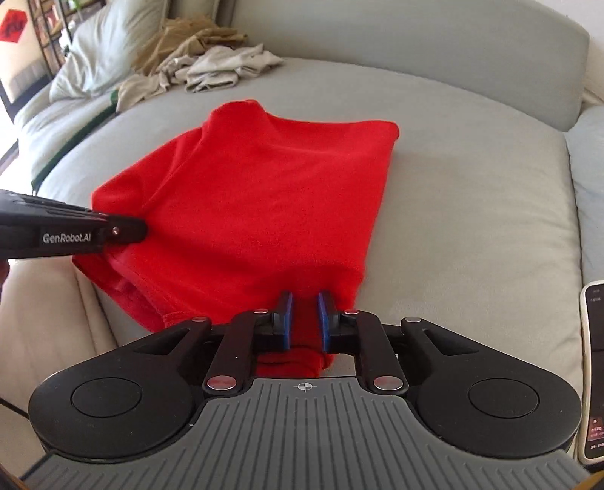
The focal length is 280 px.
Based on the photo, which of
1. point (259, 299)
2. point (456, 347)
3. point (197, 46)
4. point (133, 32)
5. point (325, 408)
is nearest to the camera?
point (325, 408)

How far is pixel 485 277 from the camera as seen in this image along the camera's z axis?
17.8 centimetres

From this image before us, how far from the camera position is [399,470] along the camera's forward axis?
0.033 meters

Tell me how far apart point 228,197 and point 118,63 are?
31.50 inches

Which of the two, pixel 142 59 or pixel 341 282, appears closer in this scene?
pixel 341 282

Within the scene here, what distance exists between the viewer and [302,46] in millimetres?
552

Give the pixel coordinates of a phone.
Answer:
(593,373)

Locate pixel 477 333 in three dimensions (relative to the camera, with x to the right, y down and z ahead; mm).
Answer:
(107, 60, 149)

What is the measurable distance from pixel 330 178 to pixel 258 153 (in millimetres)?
65

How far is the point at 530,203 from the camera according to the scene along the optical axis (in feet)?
0.751

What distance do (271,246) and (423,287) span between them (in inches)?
4.07

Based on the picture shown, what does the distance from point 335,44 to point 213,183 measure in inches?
20.48

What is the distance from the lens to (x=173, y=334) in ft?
0.256

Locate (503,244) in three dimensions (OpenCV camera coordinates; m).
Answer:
(0.163, 0.004, 0.197)

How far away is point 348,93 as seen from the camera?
1.270ft

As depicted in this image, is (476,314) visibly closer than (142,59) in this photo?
Yes

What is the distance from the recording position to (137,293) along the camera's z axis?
0.452 feet

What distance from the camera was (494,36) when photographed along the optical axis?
0.334 m

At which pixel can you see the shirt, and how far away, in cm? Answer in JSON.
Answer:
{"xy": [257, 196], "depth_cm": 18.1}
